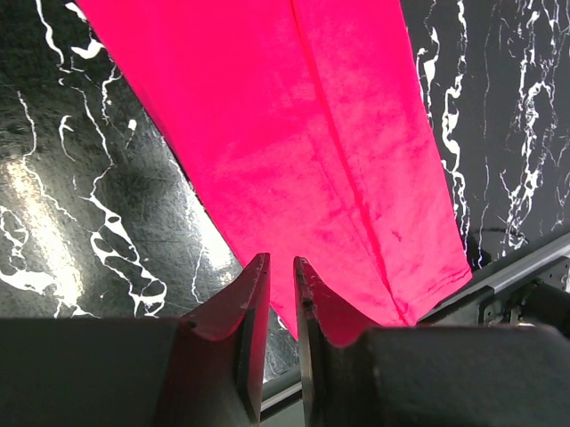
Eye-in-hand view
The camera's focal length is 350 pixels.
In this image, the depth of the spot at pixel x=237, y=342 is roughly 0.06 m.
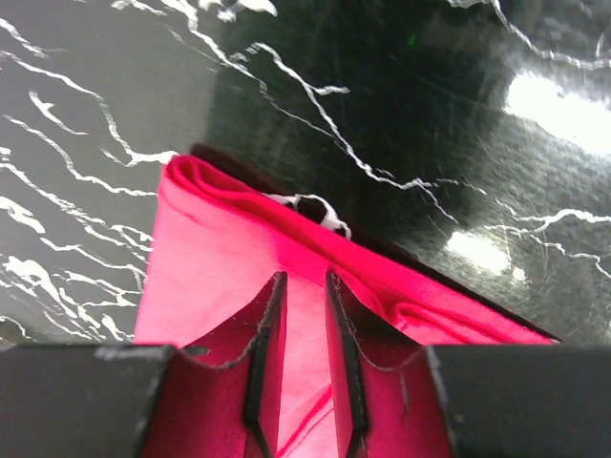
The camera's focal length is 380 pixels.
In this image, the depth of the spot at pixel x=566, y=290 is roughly 0.13 m.
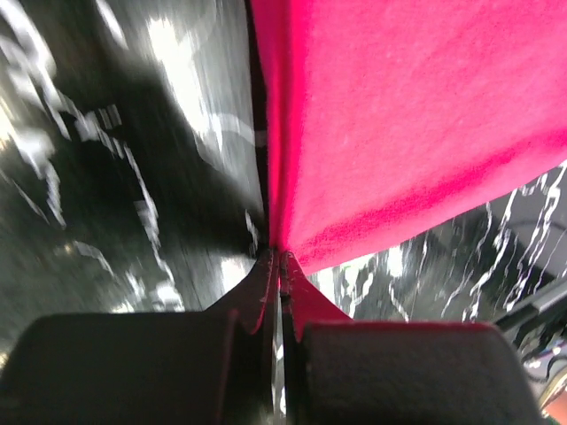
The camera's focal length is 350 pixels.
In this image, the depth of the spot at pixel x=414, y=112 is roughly 0.14 m.
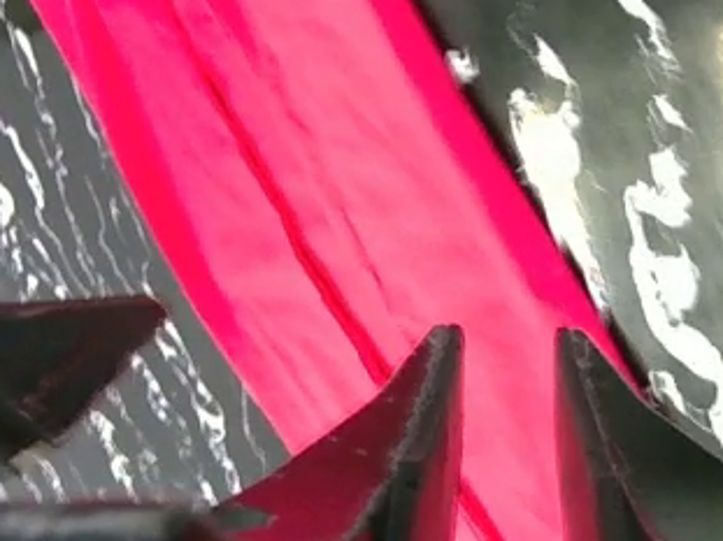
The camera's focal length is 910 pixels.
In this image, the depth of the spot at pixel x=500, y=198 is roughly 0.33 m.
